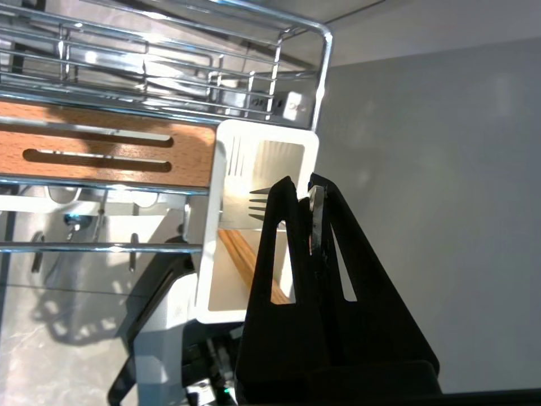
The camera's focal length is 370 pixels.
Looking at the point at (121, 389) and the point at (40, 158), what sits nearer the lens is the point at (40, 158).
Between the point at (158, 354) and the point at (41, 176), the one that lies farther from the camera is the point at (158, 354).
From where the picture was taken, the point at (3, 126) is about 8.8 inches away.
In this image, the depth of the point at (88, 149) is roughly 9.5 inches.
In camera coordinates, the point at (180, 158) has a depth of 10.4 inches.
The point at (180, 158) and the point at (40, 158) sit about 3.5 inches from each other.
